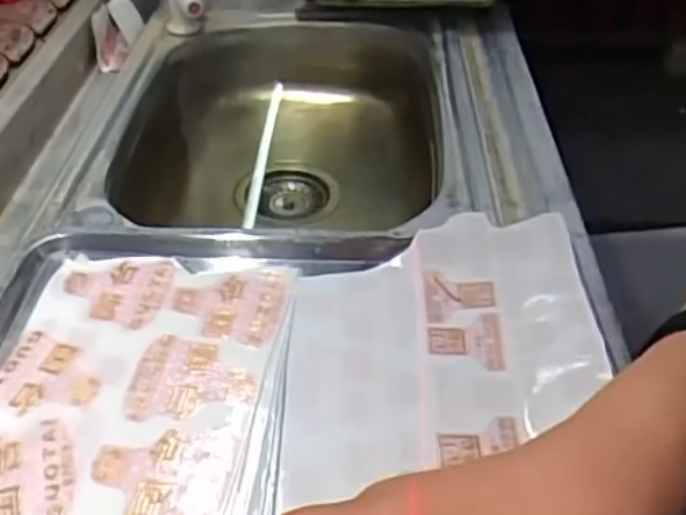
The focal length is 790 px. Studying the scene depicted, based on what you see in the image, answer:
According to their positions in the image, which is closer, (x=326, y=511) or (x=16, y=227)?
(x=326, y=511)

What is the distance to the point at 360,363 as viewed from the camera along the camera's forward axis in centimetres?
50.0

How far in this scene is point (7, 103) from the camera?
0.71 meters

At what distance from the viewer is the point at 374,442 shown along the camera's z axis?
17.83 inches

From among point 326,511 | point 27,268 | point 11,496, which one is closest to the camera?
point 326,511

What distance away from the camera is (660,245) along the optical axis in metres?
1.37

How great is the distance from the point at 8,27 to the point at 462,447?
71.9cm

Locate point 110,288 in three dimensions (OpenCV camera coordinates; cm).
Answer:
(-16.5, 2.2, 54.2)

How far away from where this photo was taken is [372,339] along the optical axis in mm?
516

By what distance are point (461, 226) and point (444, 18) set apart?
455 mm

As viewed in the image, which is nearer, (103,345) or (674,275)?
(103,345)

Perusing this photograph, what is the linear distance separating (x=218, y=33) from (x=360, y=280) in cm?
52.7

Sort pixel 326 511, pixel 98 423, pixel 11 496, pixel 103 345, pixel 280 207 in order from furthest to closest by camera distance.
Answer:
pixel 280 207
pixel 103 345
pixel 98 423
pixel 11 496
pixel 326 511

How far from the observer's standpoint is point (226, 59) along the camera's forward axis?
3.199 feet

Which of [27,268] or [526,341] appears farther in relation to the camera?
[27,268]

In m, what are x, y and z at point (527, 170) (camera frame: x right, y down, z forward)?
(0.148, -0.072, 0.681)

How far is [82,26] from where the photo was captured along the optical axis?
34.18 inches

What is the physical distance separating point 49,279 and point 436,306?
276mm

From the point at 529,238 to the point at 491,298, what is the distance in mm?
58

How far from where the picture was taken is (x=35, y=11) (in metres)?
0.90

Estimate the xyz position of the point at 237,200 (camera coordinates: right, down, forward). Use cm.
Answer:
(-10.8, -5.8, 78.6)

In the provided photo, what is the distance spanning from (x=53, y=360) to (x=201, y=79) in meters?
0.53

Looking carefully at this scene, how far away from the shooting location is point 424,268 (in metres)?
0.56
